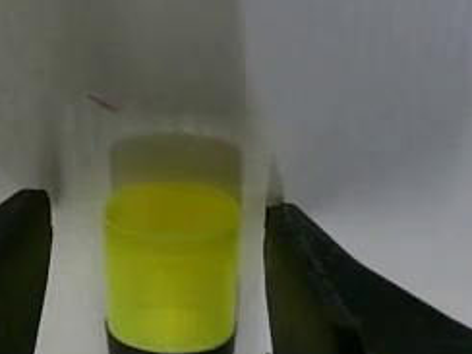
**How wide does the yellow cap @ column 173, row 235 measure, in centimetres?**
Approx. 2.5 cm.

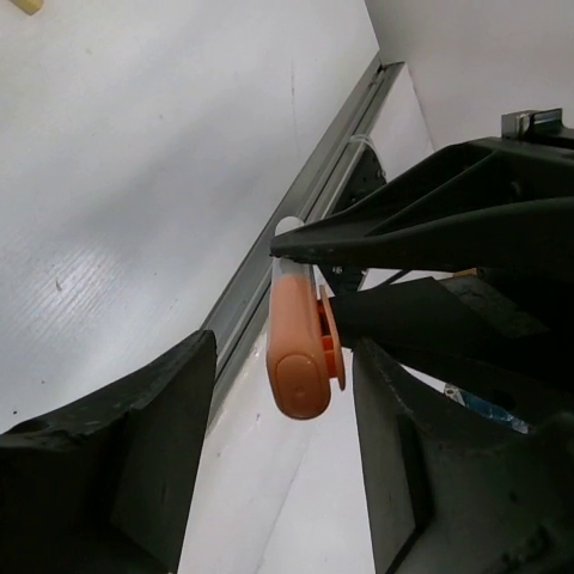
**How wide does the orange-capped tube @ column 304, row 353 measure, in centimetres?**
Approx. 1.7 cm.

